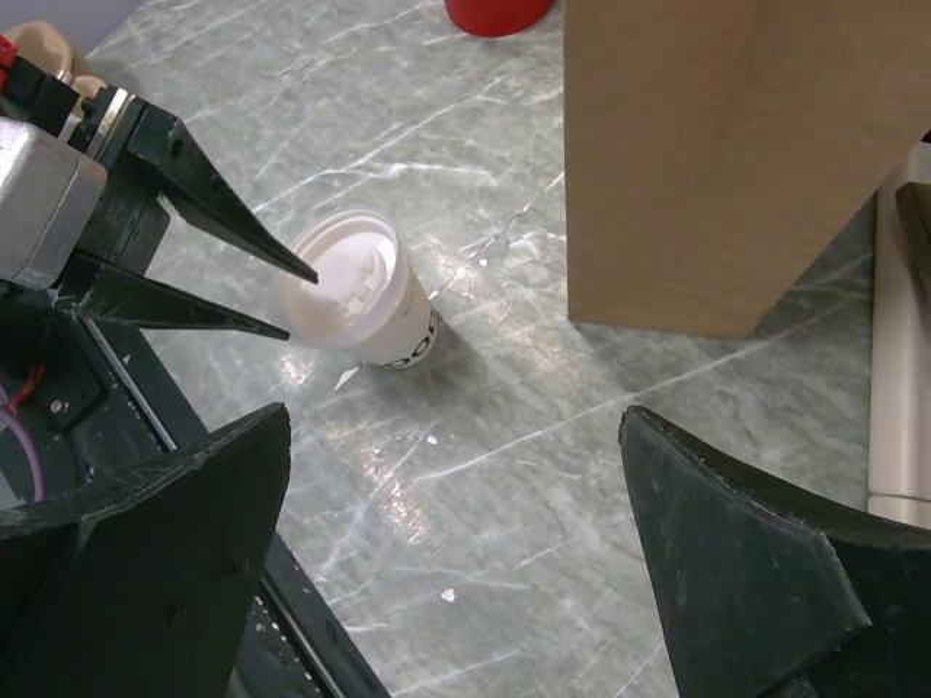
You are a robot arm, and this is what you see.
> I need to know whether the cup seen at (370, 311) is less than 40 cm from the hand's fingertips.
Options: No | Yes
Yes
